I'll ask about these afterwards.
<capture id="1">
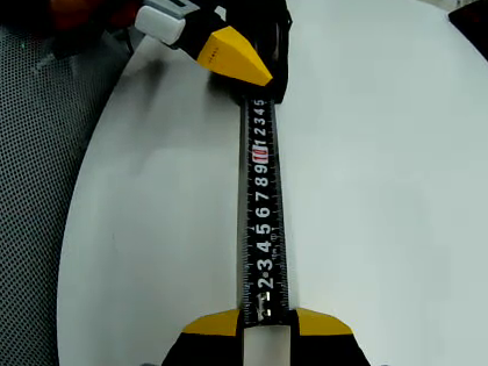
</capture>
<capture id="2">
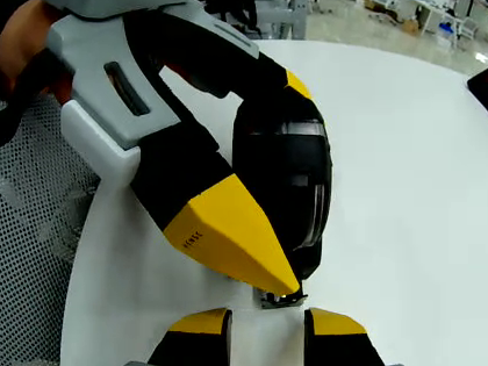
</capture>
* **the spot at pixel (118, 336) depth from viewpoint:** 130 millimeters
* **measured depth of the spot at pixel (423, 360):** 100 millimeters
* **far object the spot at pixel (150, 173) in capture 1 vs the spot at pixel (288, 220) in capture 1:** the spot at pixel (150, 173) in capture 1
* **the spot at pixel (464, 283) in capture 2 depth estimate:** 127 millimeters
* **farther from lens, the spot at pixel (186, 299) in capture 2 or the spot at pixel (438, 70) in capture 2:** the spot at pixel (438, 70) in capture 2
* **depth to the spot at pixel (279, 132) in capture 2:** 101 millimeters
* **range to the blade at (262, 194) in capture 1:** 131 millimeters
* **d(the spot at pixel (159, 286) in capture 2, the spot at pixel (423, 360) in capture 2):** 193 millimeters
